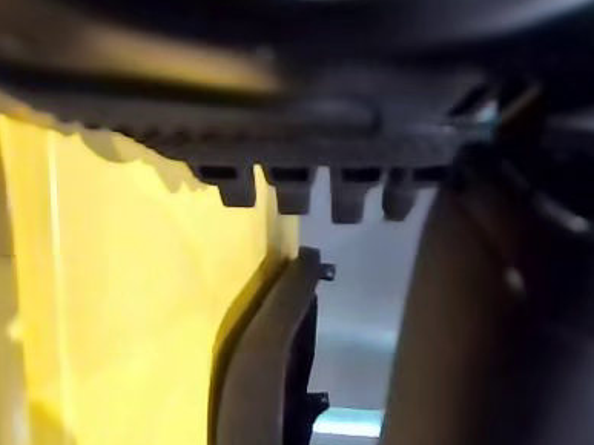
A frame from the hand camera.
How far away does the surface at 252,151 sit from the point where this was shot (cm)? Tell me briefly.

The depth at the surface at 252,151 is 7.1 cm.

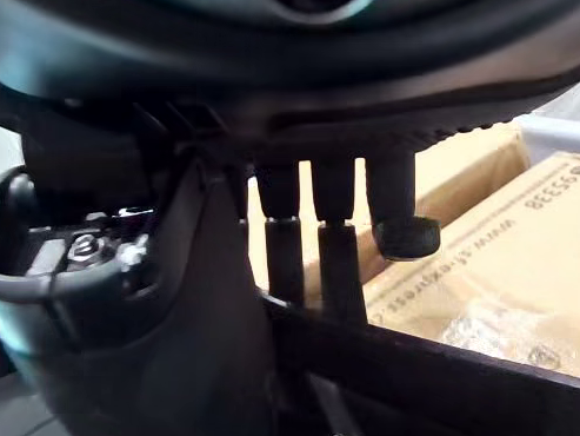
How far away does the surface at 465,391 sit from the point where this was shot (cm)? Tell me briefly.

The depth at the surface at 465,391 is 7.0 cm.

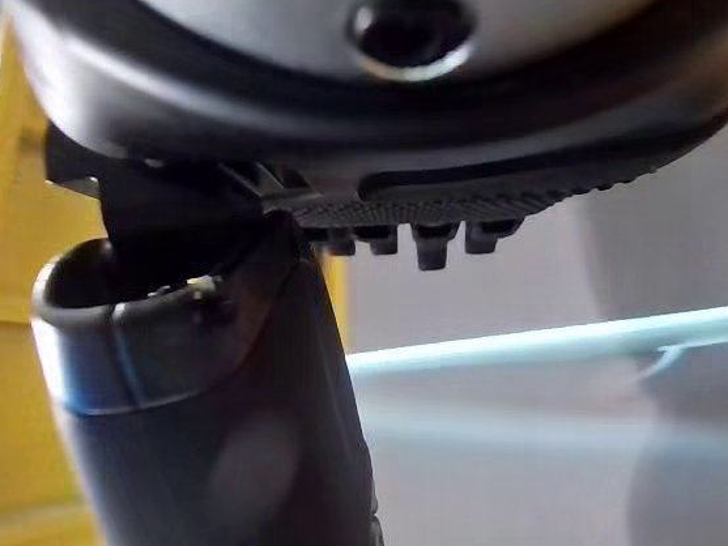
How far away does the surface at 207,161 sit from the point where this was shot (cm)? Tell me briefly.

The depth at the surface at 207,161 is 6.8 cm.

